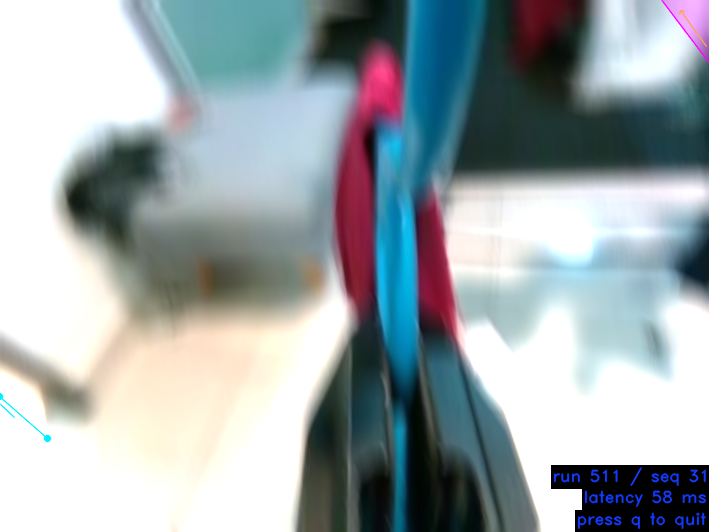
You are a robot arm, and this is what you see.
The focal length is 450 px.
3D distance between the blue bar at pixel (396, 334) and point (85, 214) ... 1091 mm.
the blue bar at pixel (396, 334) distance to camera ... 81 mm.
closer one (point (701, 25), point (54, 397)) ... Point (701, 25).
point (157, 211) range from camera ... 908 mm.
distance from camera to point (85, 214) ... 983 mm.
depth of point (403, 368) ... 81 mm.
